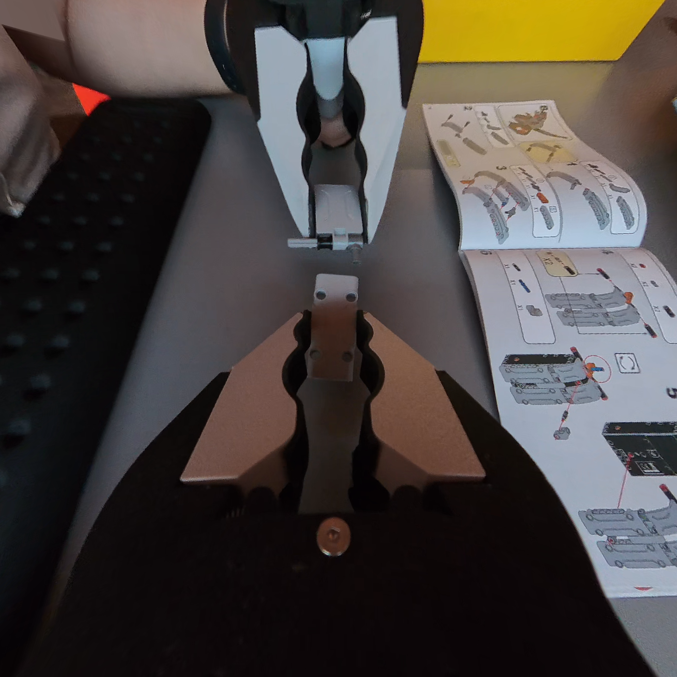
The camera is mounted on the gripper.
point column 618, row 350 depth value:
16.1cm.
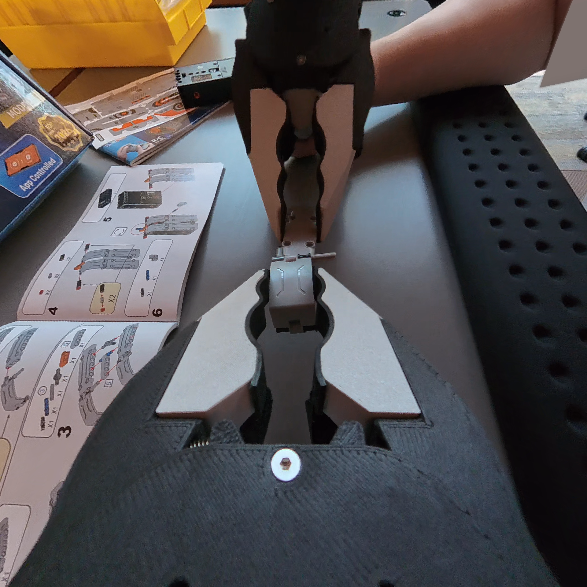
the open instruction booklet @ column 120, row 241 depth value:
21.3cm.
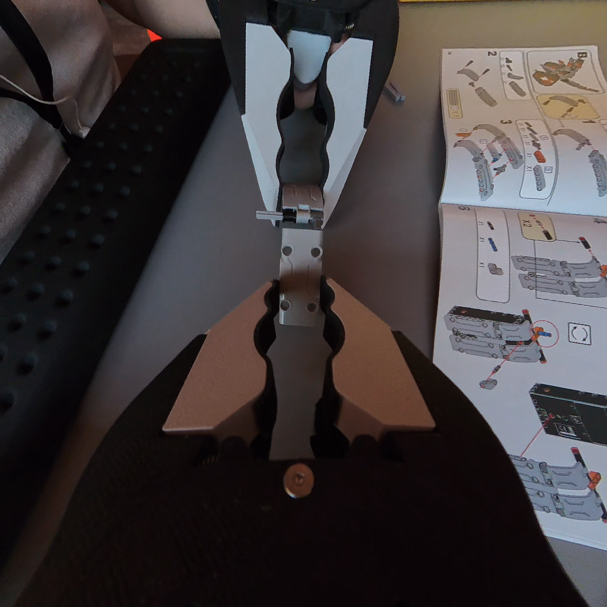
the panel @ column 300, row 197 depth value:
15.4cm.
